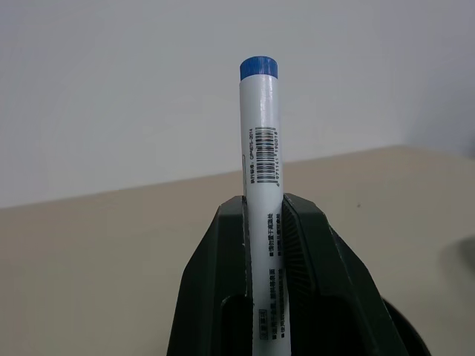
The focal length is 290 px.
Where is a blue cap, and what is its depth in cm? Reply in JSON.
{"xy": [260, 64], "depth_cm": 9.7}
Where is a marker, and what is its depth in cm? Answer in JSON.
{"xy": [257, 87], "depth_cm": 9.6}
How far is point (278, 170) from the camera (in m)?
0.094
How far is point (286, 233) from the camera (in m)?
0.081
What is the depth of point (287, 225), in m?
0.081
